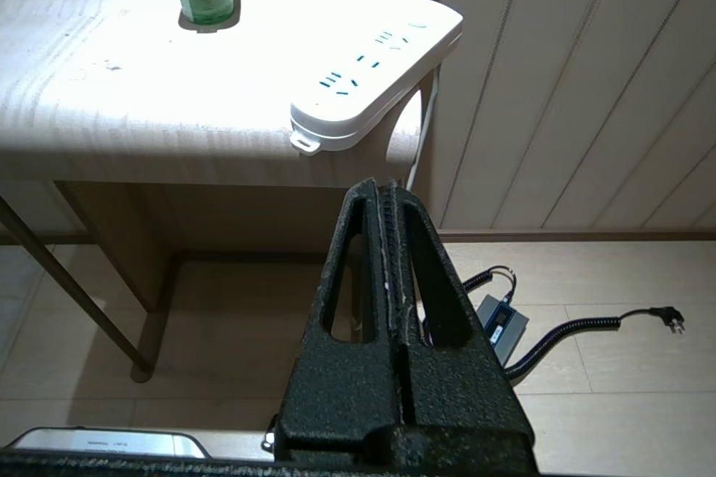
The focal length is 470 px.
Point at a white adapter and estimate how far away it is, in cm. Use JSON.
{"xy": [344, 100], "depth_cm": 29.5}
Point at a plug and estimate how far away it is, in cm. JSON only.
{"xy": [668, 313], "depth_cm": 105.5}
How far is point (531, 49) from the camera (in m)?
0.752
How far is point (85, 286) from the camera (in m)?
1.063
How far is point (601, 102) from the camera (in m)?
0.838
